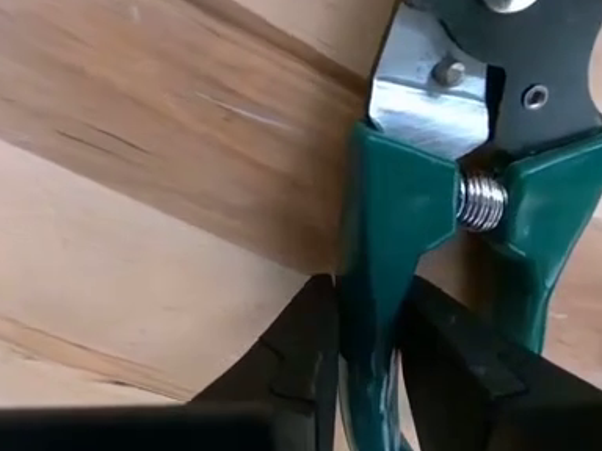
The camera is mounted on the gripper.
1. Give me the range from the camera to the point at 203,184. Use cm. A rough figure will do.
About 10 cm.
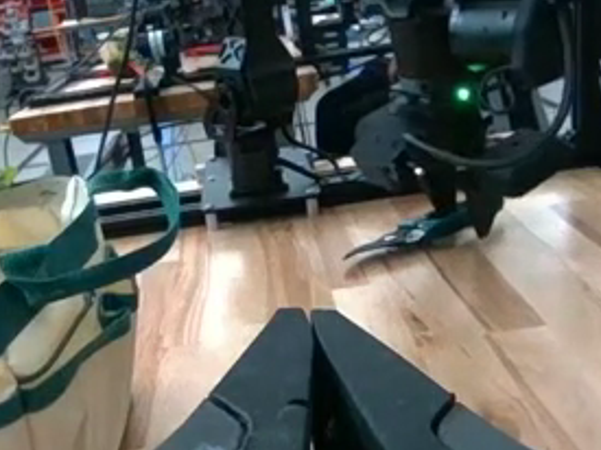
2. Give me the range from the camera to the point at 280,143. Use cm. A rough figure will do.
About 81 cm.
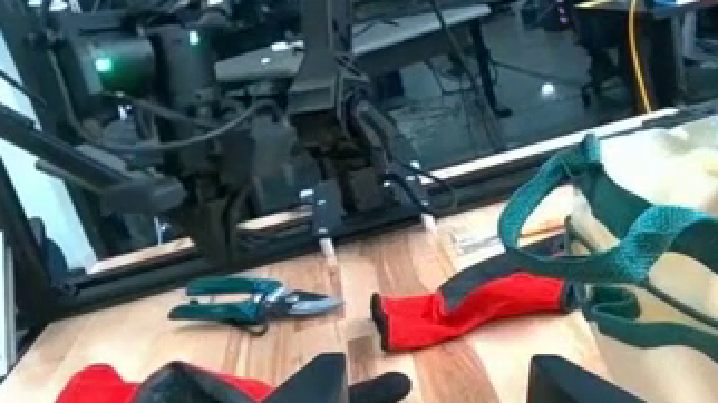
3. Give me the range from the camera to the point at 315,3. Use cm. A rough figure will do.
About 69 cm.
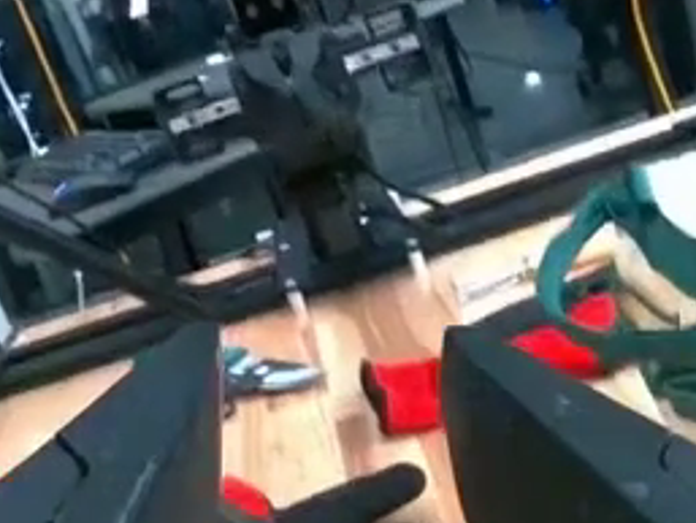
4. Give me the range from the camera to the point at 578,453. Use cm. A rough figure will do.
About 7 cm.
